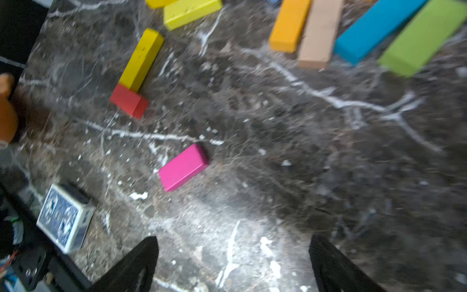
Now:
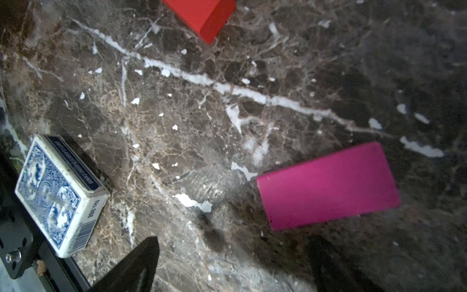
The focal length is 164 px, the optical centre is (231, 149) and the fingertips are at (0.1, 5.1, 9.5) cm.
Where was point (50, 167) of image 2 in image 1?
[60, 199]
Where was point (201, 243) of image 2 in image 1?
[143, 216]
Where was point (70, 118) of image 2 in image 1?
[72, 171]
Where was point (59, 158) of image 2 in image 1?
[66, 192]
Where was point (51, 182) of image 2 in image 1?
[61, 208]
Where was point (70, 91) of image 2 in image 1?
[72, 156]
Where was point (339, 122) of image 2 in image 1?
[190, 139]
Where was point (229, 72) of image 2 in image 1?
[149, 128]
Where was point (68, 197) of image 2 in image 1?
[71, 212]
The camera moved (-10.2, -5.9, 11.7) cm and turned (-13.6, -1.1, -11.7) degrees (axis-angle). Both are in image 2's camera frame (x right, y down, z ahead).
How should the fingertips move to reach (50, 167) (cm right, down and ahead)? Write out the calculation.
In image 1: (60, 199)
Lens distortion: small, but non-square pixels can throw off triangulation
Depth by eye ≈ 14.5 cm
Right of the camera ≈ -16.0 cm
Down from the camera ≈ 1.4 cm
From the fingertips = (right, down, depth) - fingertips = (-16.0, 1.4, 14.5) - (0.1, 5.1, 9.5) = (-16.1, -3.7, 5.0) cm
If I closed now, would that point be between the fingertips? no
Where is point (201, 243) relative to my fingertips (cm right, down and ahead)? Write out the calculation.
In image 1: (143, 216)
Lens distortion: small
Without the rotation = (143, 216) rotated by (13.6, 1.1, 11.7) degrees = (144, 156)
Disparity in y = 156 - 243 = -87 px
Pixels from centre = 156 - 149 = 7 px
Depth = (focal length · move down - pixels from centre · move ahead) / disparity = (164 · (-5.9) - 7 · 11.7) / (-87) = (-967.6 - 81.9) / (-87) = -1049.5 / (-87) = 12.1 cm
Right of the camera ≈ -2.2 cm
Down from the camera ≈ 6.4 cm
From the fingertips = (right, down, depth) - fingertips = (-2.2, 6.4, 12.1) - (0.1, 5.1, 9.5) = (-2.3, 1.3, 2.6) cm
If I closed now, would that point be between the fingertips? no
